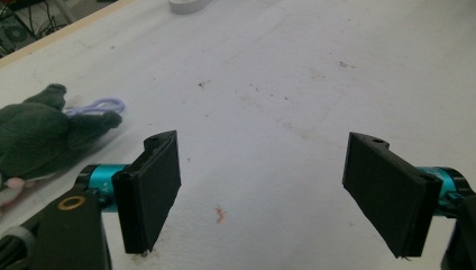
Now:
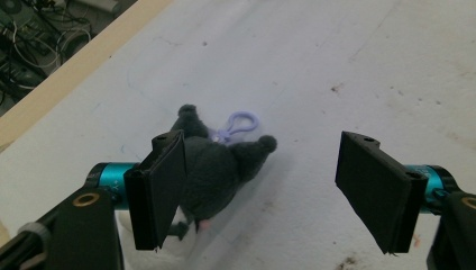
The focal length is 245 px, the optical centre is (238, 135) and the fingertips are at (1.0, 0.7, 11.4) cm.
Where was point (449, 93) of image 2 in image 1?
[297, 91]
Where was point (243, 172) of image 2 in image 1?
[69, 137]
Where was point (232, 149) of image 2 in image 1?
[71, 117]
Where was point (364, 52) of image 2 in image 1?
[238, 57]
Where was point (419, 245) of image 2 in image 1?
[222, 224]
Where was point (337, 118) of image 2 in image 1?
[193, 107]
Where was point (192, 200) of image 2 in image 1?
out of view
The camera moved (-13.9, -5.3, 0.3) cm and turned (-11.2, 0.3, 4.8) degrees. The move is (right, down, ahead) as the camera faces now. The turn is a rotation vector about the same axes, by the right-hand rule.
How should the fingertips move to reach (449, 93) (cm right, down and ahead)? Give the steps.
Same point in image 1: (297, 91)
Lens distortion: small
With the camera's turn undone = (297, 91) rotated by (11.2, -0.3, -4.8) degrees = (293, 34)
Parallax in x = 293 - 449 = -156 px
Pixels from centre = 293 - 238 = 55 px
Depth = (focal length * move right - pixels from centre * move ahead) / parallax = (245 * (-13.9) - 55 * 0.3) / (-156) = (-3405.5 - 16.5) / (-156) = -3422 / (-156) = 21.9 cm
Right of the camera: about 19.1 cm
Down from the camera: about -3.7 cm
From the fingertips = (right, down, depth) - fingertips = (19.1, -3.7, 21.9) - (1.0, 0.7, 11.4) = (18.1, -4.4, 10.5) cm
Between the fingers? no
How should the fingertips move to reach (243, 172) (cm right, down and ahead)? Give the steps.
Same point in image 1: (69, 137)
Lens distortion: small
With the camera's turn undone = (69, 137) rotated by (11.2, -0.3, -4.8) degrees = (64, 103)
Parallax in x = 64 - 243 = -179 px
Pixels from centre = 64 - 238 = -174 px
Depth = (focal length * move right - pixels from centre * move ahead) / parallax = (245 * (-13.9) - (-174) * 0.3) / (-179) = (-3405.5 - (-52.2)) / (-179) = -3353.3 / (-179) = 18.7 cm
Right of the camera = (x - centre x) * depth / focal length = (243 - 238) * 18.7 / 245 = 0.4 cm
Down from the camera = (y - centre y) * depth / focal length = (172 - 135) * 18.7 / 245 = 2.8 cm
From the fingertips = (right, down, depth) - fingertips = (0.4, 2.8, 18.7) - (1.0, 0.7, 11.4) = (-0.6, 2.1, 7.3) cm
Between the fingers? no
